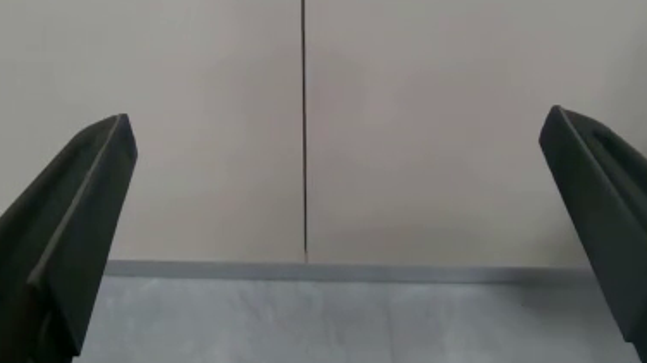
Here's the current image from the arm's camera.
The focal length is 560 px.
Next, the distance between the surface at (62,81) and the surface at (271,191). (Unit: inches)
roughly 10 inches
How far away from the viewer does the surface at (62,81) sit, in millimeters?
roughly 539 millimeters
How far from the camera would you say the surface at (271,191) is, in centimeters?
roughly 66 centimeters
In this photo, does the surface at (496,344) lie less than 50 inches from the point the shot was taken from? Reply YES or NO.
YES
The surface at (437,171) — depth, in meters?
roughly 0.64 meters
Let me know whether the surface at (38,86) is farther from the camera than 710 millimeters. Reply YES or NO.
NO
